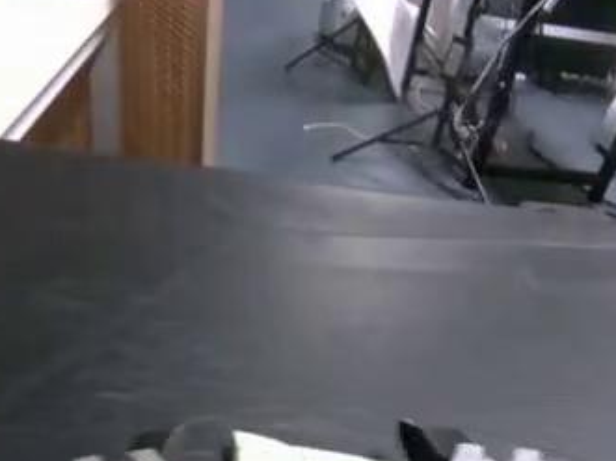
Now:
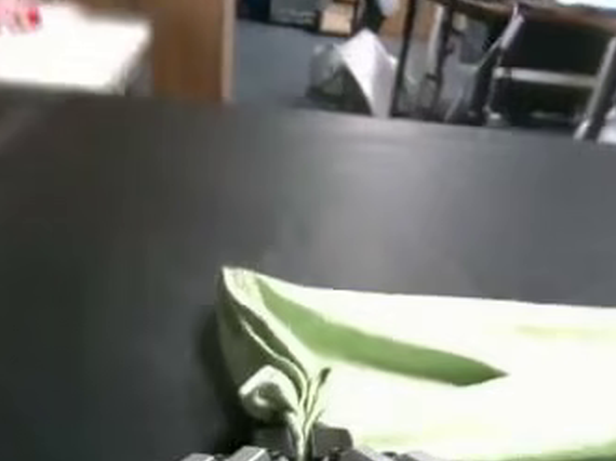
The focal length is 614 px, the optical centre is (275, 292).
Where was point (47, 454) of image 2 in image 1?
out of view
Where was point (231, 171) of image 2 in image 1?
[168, 373]
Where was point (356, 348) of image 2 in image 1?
out of view
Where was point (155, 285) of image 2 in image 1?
out of view
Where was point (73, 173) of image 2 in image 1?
out of view
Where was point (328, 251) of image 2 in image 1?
out of view
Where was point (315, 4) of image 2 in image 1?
out of view
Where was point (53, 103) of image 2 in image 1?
out of view
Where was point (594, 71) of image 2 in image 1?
out of view
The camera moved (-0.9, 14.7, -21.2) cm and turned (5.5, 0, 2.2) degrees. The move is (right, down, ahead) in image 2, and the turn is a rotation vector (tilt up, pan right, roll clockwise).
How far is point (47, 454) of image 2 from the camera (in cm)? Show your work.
In image 1: out of view, so can't triangulate
Depth by eye ≈ 21.4 cm
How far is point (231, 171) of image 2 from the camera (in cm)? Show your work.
In image 1: (168, 373)
Lens distortion: small
Corrected for the turn = (168, 373) rotated by (-5.5, 0, -2.2) degrees = (170, 438)
Parallax in y = 438 - 171 = 267 px
Pixels from centre = 438 - 292 = 146 px
Depth = (focal length · move down - pixels from centre · move ahead) / parallax = (614 · 14.7 - 146 · (-21.2)) / 267 = (9025.8 - (-3095.2)) / 267 = 12121 / 267 = 45.4 cm
